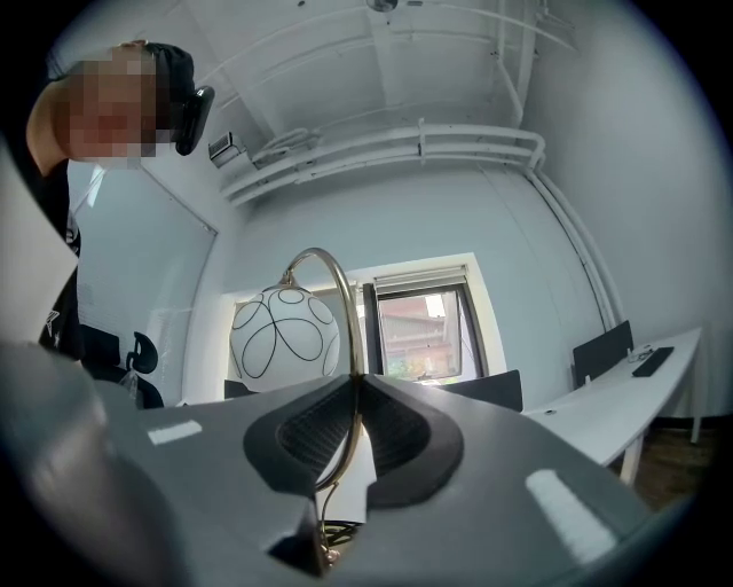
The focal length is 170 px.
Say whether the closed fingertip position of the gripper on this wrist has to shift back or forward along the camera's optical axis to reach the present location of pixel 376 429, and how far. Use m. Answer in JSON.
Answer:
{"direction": "back", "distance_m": 0.021}

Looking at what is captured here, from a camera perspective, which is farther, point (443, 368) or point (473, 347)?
point (443, 368)

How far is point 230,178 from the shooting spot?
1.412 m

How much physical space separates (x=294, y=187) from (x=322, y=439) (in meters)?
2.322

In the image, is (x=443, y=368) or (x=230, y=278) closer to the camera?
(x=443, y=368)

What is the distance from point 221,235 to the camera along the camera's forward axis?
141.1cm

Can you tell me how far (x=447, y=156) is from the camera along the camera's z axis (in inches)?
49.79

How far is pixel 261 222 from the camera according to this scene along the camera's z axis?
166.3 cm

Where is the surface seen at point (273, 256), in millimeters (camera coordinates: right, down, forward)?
(-811, -315, 1411)

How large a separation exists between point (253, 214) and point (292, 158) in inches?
36.62

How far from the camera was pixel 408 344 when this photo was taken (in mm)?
1279

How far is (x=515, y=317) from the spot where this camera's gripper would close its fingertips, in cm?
118.1

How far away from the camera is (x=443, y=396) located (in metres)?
0.074

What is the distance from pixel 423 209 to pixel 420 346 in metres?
1.090

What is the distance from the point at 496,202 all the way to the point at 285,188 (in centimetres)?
225.8

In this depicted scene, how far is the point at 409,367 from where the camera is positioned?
1.281m

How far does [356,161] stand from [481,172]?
1.252 m

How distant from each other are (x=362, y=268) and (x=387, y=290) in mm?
265

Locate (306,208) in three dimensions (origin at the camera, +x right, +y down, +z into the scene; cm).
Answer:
(-58.2, -83.5, 157.8)

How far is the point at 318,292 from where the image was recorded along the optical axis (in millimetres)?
1345

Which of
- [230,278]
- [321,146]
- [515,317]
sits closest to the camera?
[515,317]

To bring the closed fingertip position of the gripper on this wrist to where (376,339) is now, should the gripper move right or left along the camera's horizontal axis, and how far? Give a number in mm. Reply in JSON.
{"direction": "right", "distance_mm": 89}

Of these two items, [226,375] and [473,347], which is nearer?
[473,347]

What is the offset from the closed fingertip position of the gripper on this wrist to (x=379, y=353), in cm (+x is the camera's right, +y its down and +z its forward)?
(11.1, 37.9, 105.7)

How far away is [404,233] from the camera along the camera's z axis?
1.212 m

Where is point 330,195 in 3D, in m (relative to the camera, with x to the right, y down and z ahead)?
(-0.343, -0.962, 1.579)

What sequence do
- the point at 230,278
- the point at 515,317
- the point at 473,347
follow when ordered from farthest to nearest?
1. the point at 230,278
2. the point at 473,347
3. the point at 515,317
